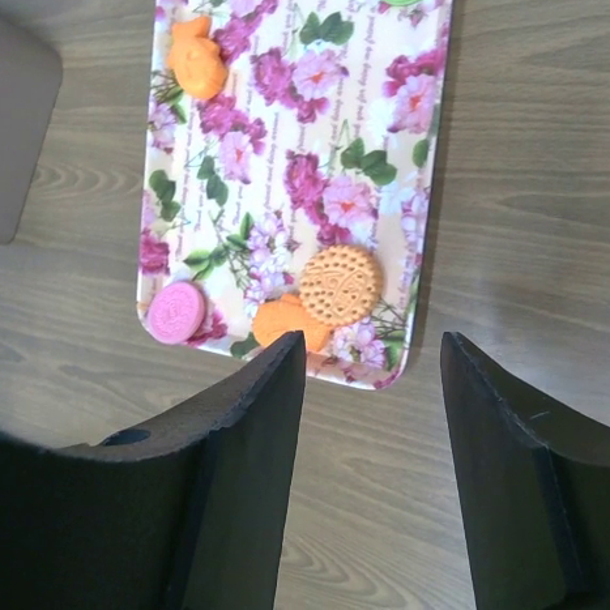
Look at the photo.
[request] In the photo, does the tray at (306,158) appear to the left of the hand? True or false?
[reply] true
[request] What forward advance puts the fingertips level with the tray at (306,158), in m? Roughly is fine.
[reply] 0.18 m
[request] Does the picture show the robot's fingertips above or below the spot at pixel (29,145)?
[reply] below
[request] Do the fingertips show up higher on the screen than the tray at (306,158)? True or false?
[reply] false
